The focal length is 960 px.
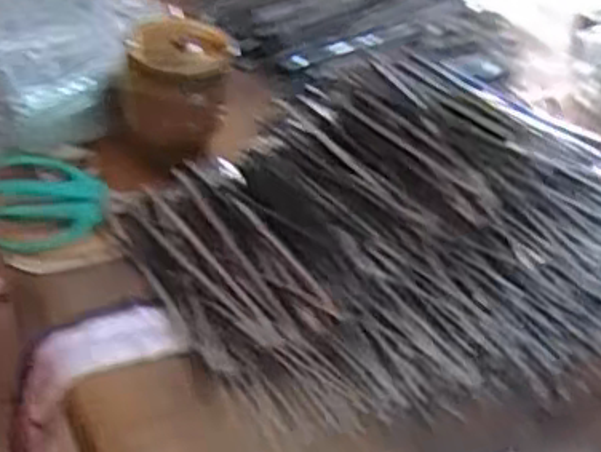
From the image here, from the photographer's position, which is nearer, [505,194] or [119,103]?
[505,194]

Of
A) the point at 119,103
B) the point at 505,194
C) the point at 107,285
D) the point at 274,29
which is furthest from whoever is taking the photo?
the point at 274,29

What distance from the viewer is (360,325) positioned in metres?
0.615

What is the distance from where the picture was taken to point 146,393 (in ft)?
1.958

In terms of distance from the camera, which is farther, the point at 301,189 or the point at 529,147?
the point at 301,189

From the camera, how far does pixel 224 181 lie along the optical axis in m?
0.706

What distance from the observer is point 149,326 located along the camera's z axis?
0.628m

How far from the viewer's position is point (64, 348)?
2.024 feet

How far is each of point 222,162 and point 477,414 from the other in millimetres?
265

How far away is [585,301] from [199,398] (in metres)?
0.247

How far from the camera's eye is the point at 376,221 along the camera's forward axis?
0.629 metres

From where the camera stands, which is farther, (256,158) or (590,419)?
(256,158)

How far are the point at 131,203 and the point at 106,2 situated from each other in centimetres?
20.2

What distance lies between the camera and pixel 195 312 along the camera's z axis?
0.636m

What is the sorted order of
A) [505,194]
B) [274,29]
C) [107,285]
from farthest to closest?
[274,29], [107,285], [505,194]

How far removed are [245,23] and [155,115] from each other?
258 mm

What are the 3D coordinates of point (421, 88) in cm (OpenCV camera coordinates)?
(8.4, -9.6, 68.2)

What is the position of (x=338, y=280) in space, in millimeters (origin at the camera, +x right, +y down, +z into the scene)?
(24, 35, 619)

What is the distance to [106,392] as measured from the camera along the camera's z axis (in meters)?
0.598

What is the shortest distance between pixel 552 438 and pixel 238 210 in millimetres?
253

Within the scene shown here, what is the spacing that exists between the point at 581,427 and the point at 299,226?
0.217m

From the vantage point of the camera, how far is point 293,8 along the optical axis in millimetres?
953

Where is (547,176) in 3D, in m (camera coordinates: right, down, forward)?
(0.149, -0.030, 0.601)
